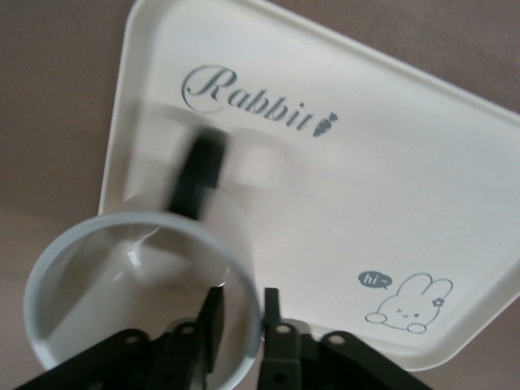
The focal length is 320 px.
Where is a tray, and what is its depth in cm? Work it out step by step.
Position in the image: (372, 174)
Edges: (264, 286), (372, 49)
Apparent span = √((372 - 264)² + (286 - 49)²) = 260 px
Actual span ≈ 17.1 cm
Distance from the camera = focal length · actual span / apparent span = 320 · 17.1 / 260 = 21.0 cm
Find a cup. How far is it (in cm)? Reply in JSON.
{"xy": [123, 270], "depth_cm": 18.4}
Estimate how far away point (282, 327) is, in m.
0.120
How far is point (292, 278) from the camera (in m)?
0.235
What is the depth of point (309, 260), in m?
0.228
